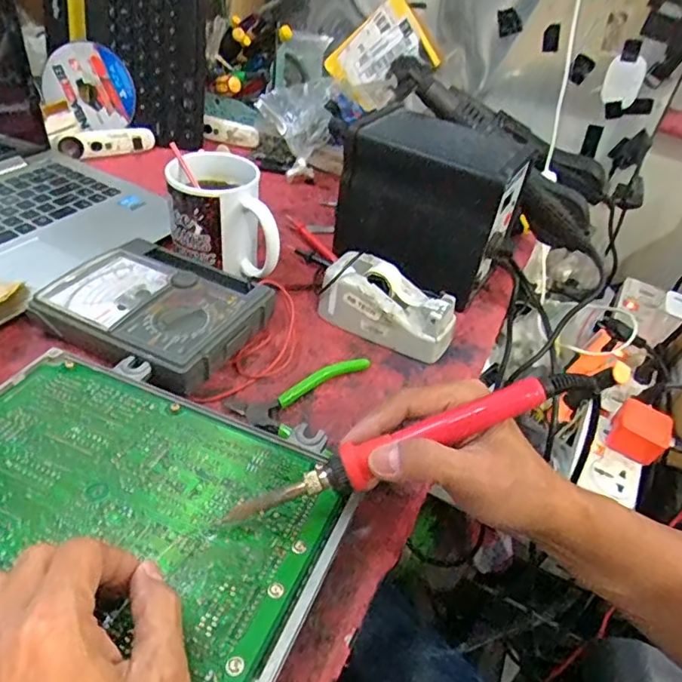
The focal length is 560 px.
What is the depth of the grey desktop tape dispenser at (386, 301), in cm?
49.7
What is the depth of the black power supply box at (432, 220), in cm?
55.7
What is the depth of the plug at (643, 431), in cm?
56.8
